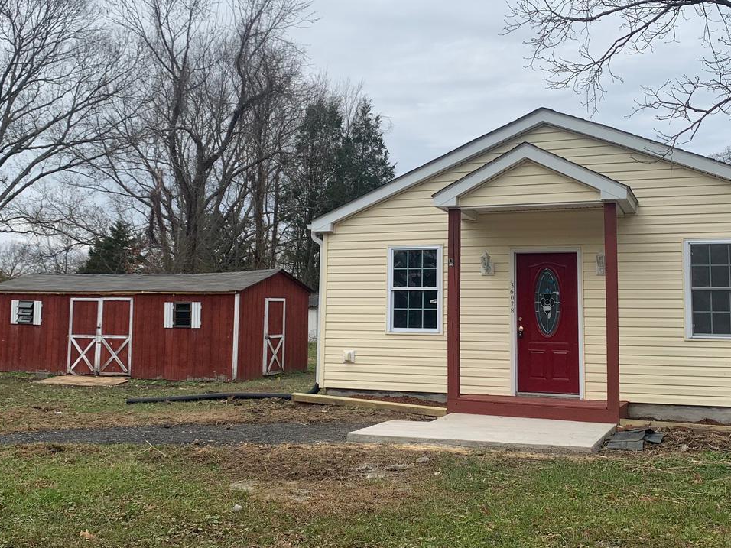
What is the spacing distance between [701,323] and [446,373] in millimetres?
3774

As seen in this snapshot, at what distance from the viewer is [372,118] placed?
39722 mm

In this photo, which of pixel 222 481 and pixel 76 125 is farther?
pixel 76 125

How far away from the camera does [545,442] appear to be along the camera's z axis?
7.79m

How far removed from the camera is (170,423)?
1008 cm

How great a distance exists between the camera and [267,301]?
18.4 meters

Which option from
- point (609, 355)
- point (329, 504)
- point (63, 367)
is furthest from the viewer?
point (63, 367)

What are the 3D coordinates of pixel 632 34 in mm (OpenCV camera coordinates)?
(2716, -2439, 7164)

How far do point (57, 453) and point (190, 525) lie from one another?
3.26 m

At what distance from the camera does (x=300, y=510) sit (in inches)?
209

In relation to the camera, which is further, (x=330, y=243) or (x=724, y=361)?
(x=330, y=243)

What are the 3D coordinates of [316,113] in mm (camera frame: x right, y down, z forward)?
(-2495, -8185, 36694)

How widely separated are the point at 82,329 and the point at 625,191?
1411 centimetres

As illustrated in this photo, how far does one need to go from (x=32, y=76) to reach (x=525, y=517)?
1151 inches

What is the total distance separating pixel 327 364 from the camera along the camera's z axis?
12.1 metres

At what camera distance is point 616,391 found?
927 cm

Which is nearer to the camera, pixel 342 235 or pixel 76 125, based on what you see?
pixel 342 235

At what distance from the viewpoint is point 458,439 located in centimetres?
814

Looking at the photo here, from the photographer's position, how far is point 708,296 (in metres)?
9.82

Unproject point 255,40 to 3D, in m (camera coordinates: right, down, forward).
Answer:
(-4.66, -9.98, 30.69)

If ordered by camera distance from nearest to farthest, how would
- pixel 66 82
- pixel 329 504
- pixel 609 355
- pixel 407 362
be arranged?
pixel 329 504
pixel 609 355
pixel 407 362
pixel 66 82

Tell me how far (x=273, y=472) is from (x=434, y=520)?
201 centimetres

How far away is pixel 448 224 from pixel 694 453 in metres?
4.79
